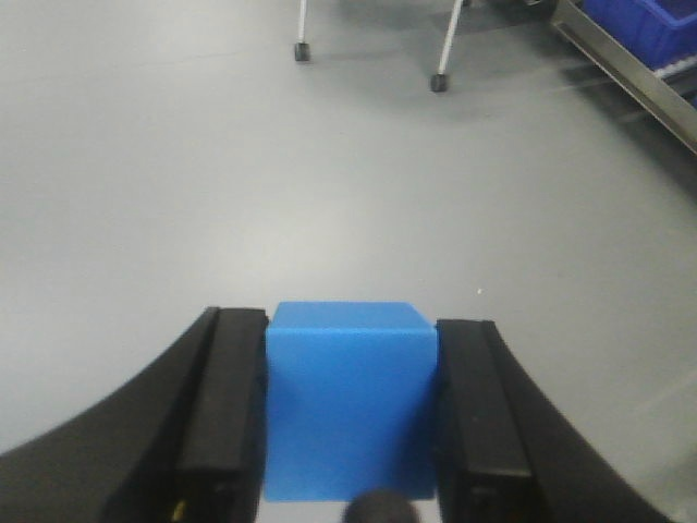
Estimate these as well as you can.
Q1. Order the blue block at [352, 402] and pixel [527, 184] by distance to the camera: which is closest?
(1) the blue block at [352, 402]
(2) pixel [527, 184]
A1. 1

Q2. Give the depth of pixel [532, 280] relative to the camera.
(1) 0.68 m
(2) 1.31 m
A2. 2

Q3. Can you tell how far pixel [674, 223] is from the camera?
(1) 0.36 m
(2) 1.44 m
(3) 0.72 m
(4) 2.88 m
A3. 2

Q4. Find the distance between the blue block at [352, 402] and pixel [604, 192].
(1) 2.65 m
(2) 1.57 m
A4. 2

